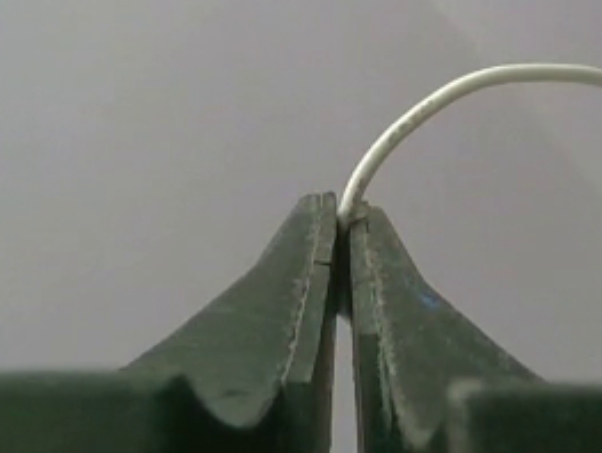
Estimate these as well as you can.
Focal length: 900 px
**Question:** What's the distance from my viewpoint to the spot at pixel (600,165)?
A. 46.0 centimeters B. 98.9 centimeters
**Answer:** B. 98.9 centimeters

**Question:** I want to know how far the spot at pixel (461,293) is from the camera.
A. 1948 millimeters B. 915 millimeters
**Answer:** B. 915 millimeters

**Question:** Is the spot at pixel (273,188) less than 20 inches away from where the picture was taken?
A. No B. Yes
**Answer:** A. No

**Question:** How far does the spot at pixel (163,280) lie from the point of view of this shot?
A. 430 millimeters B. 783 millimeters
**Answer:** B. 783 millimeters

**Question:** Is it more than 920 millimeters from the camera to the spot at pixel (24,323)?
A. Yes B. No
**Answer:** B. No

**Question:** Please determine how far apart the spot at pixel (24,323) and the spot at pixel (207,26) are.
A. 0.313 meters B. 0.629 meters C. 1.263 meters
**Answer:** A. 0.313 meters

